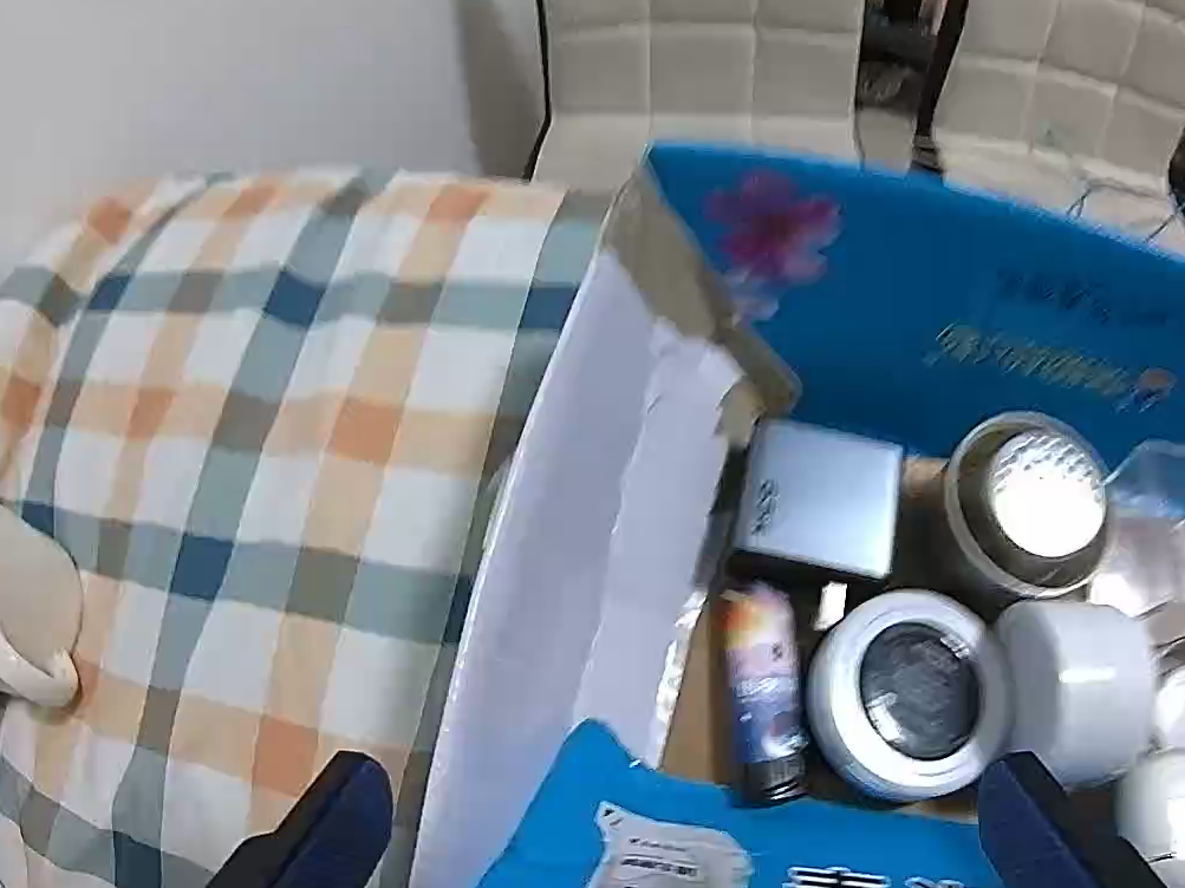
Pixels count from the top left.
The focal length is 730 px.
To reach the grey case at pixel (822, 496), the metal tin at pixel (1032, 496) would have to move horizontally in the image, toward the left.
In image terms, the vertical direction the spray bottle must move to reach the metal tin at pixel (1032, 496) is up.
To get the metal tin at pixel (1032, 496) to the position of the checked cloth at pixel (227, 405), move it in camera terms 342 mm to the left, 50 mm up and 64 mm forward.
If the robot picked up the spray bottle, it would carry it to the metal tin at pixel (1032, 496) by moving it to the right in the frame.
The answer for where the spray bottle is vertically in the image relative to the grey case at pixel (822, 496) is down.
